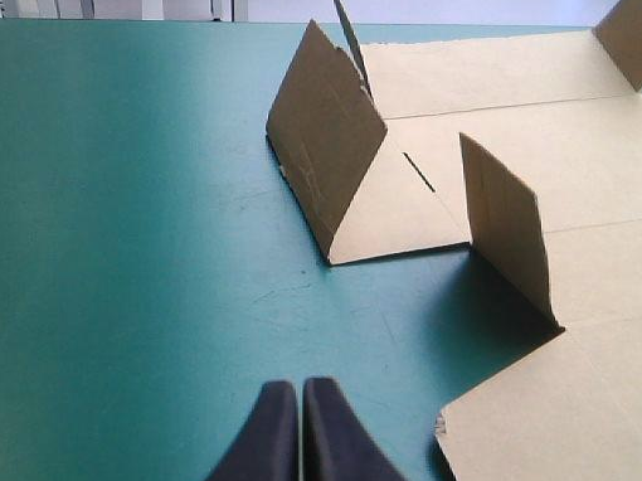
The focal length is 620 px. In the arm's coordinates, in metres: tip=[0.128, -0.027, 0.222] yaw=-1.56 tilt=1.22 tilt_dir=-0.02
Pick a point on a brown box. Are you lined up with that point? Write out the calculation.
Brown box: at (601, 469)
Going straight down, the gripper lands: below the image
Error right in the image ~ 0.156 m
Error up in the image ~ 0.087 m
Image right, in the arm's axes = (cos(yaw), sin(yaw)) = (cos(-1.56), sin(-1.56)) = (0.011, -1.000)
Image up, in the arm's axes = (-sin(yaw), cos(yaw)) = (1.000, 0.011)
Move = error right * image right + error up * image up = 0.156 * (0.011, -1.000) + 0.087 * (1.000, 0.011) = (0.089, -0.155) m
New position = tip + move = (0.128, -0.027) + (0.089, -0.155) = (0.217, -0.182) m
Length of the move = sqrt(0.089**2 + (-0.155)**2) = 0.179 m
Lined up (within 0.02 m)? 0.179 >= 0.02, so no
